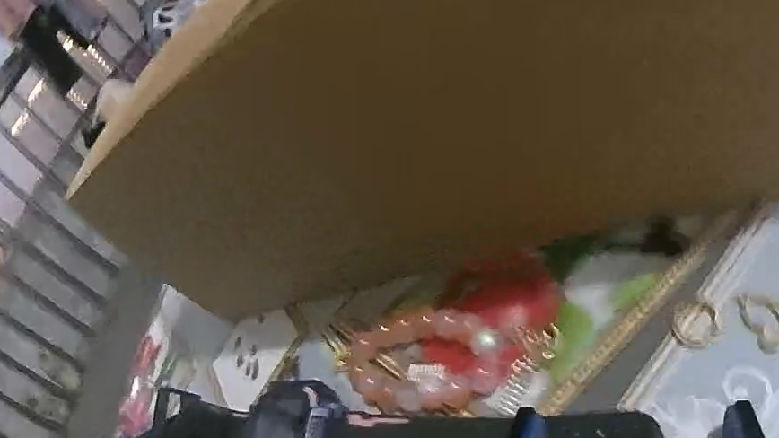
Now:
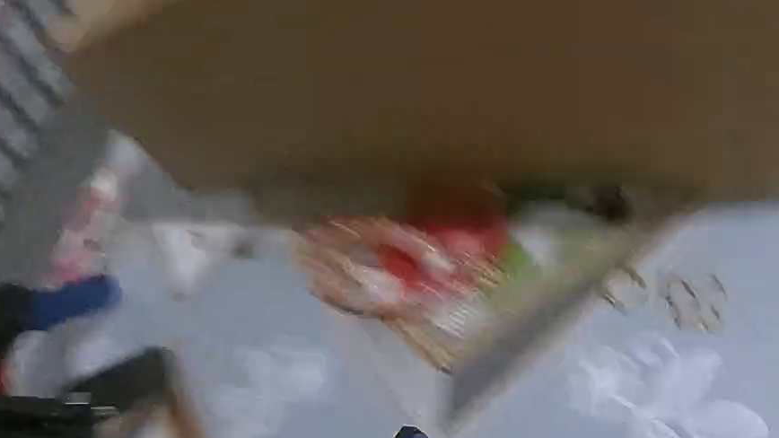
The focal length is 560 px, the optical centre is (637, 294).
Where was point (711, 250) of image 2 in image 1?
out of view
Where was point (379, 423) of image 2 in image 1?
out of view
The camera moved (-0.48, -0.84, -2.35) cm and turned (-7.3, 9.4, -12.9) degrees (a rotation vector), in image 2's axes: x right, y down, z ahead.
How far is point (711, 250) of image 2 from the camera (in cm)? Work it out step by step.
Same point in image 1: out of view, so can't triangulate
Depth by eye ≈ 16.7 cm
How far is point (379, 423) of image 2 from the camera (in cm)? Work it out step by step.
Same point in image 1: out of view, so can't triangulate
Depth by eye ≈ 15.2 cm
